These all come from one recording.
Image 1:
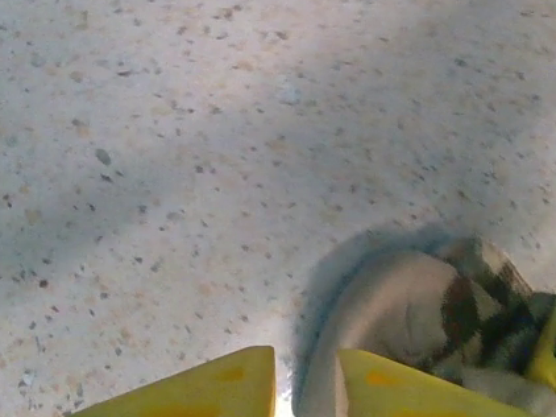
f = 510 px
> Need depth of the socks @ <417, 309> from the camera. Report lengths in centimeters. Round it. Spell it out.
Eighteen centimetres
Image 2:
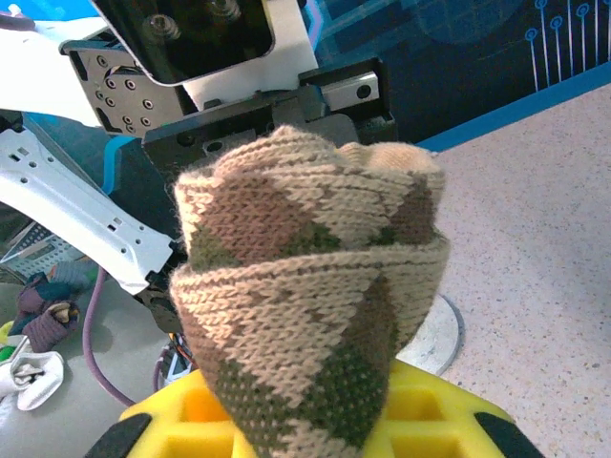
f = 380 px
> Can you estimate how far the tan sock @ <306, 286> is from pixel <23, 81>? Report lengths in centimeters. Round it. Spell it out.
Thirty centimetres
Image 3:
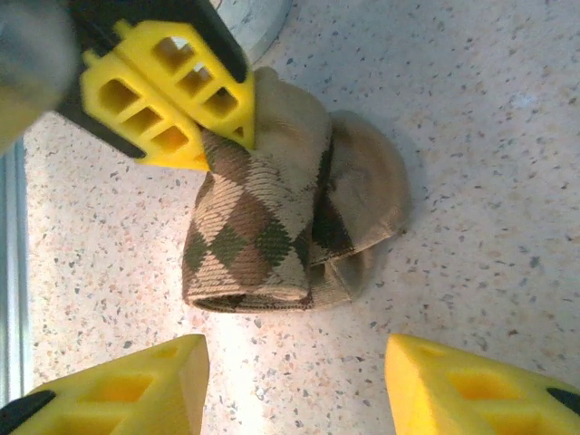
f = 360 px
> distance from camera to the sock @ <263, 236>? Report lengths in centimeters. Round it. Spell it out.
Twelve centimetres
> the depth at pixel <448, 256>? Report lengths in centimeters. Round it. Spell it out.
Fifteen centimetres
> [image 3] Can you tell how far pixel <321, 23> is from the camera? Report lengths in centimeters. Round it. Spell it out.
Twenty centimetres
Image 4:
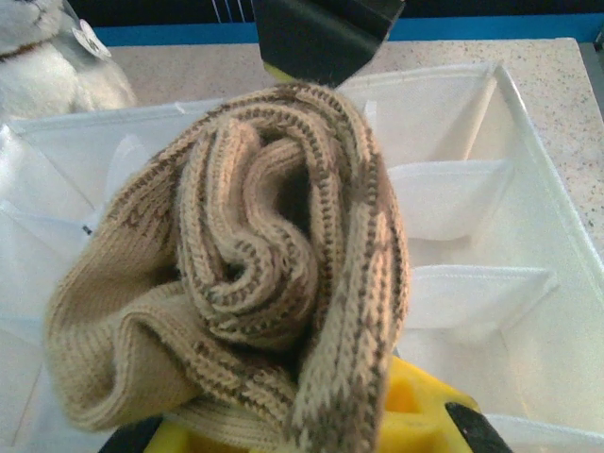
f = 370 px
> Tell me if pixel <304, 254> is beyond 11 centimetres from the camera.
No
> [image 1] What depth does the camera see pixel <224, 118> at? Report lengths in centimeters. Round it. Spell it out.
Seventeen centimetres
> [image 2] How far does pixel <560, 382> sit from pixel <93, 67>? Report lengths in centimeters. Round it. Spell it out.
Forty centimetres
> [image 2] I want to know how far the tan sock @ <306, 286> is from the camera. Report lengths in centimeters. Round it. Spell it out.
Six centimetres
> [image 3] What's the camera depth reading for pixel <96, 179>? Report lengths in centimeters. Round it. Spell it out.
Twenty-two centimetres
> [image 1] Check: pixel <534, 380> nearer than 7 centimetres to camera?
No
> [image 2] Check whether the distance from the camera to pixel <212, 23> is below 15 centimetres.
Yes
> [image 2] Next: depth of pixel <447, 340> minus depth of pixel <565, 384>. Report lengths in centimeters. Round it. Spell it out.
Six centimetres
